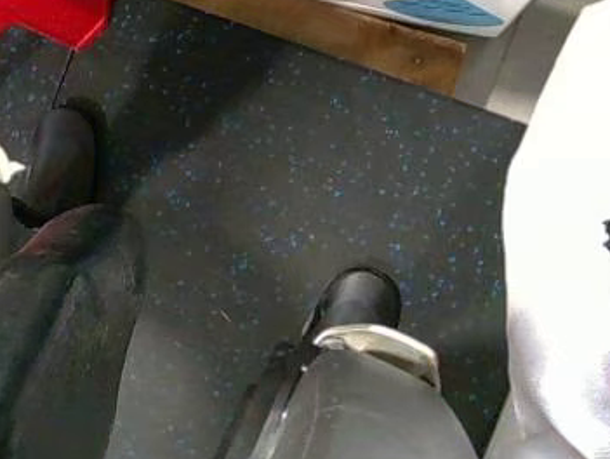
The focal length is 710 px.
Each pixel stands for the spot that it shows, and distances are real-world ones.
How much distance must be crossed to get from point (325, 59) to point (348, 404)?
1.587 ft

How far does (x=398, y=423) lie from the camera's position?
0.670ft

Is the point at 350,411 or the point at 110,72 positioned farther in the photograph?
the point at 110,72

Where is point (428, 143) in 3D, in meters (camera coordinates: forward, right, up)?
(0.640, 0.111, 0.079)

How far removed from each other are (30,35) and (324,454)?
2.046 ft

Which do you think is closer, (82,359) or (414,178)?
(82,359)

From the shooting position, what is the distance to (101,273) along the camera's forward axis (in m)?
0.079

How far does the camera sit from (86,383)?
0.076 m

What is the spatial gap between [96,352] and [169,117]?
0.604 metres

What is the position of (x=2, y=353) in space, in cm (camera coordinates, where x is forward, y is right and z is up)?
(6.3, -2.7, -1.1)

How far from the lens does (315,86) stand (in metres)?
0.645

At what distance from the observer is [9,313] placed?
0.219 feet

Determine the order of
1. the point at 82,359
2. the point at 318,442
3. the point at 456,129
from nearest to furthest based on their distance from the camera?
the point at 82,359, the point at 318,442, the point at 456,129

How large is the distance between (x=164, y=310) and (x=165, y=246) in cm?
6.2

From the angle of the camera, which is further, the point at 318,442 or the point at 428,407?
the point at 428,407

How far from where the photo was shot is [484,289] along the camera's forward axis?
0.651 meters

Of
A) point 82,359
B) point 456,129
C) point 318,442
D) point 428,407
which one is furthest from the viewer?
point 456,129

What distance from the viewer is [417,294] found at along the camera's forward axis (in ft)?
2.146

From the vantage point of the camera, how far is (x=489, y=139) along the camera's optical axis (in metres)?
0.637

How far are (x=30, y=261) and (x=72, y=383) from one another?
13 millimetres

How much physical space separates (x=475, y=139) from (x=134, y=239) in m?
0.575

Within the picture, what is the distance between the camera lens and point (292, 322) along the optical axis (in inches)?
26.20

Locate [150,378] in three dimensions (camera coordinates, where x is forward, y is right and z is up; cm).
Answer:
(69.1, -15.1, -14.3)
